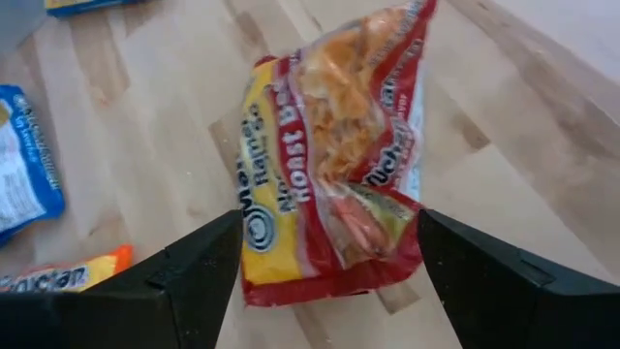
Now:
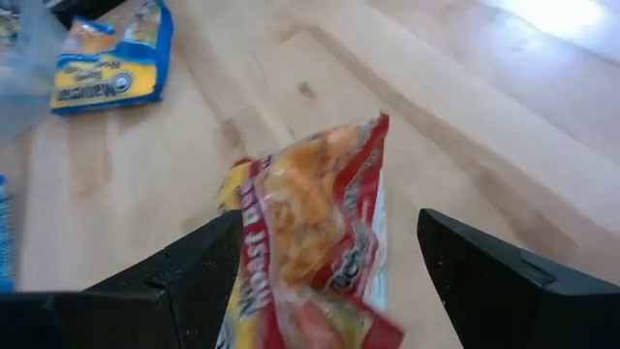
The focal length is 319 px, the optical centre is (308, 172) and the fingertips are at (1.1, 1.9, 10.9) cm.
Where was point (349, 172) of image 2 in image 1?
[388, 64]
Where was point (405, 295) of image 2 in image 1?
[438, 187]
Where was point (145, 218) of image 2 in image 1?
[171, 124]
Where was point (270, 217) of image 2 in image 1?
[308, 115]
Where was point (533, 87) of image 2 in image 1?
out of view
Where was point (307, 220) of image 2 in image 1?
[347, 116]
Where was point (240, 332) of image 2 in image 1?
[283, 223]
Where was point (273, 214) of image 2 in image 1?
[310, 112]
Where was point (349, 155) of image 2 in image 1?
[390, 44]
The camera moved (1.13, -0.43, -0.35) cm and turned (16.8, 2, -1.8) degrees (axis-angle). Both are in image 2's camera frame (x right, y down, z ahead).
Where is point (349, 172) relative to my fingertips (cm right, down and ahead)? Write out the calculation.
Same point in image 1: (388, 64)
Lens distortion: small
Corrected for the turn = (388, 64) rotated by (-16.8, -2, 1.8) degrees = (374, 164)
Shift in x = 374 - 349 = 25 px
Pixels from centre = 374 - 308 = 66 px
Depth = (focal length * move right - pixels from centre * move ahead) / shift = (319 * 1.13 - 66 * (-0.35)) / 25 = (360.47 - (-23.1)) / 25 = 383.57 / 25 = 15.3 cm
Right of the camera = (x - centre x) * depth / focal length = (349 - 308) * 15.3 / 319 = 2.0 cm
Down from the camera = (y - centre y) * depth / focal length = (172 - 172) * 15.3 / 319 = 0.0 cm
Offset = (right, down, depth) - fingertips = (2.0, 0.0, 15.3) - (1.1, 1.9, 10.9) = (0.9, -1.9, 4.4) cm
Is that point where the fingertips would close? no
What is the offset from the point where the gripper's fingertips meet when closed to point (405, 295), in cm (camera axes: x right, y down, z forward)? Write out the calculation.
Same point in image 1: (438, 187)
Lens distortion: small
Corrected for the turn = (438, 187) rotated by (-16.8, -2, 1.8) degrees = (431, 288)
Shift in x = 431 - 405 = 26 px
Pixels from centre = 431 - 308 = 123 px
Depth = (focal length * move right - pixels from centre * move ahead) / shift = (319 * 1.13 - 123 * (-0.35)) / 26 = (360.47 - (-43.05)) / 26 = 403.52 / 26 = 15.5 cm
Right of the camera = (x - centre x) * depth / focal length = (405 - 308) * 15.5 / 319 = 4.7 cm
Down from the camera = (y - centre y) * depth / focal length = (295 - 172) * 15.5 / 319 = 6.0 cm
Offset = (right, down, depth) - fingertips = (4.7, 6.0, 15.5) - (1.1, 1.9, 10.9) = (3.6, 4.1, 4.6) cm
Is that point where the fingertips would close? no
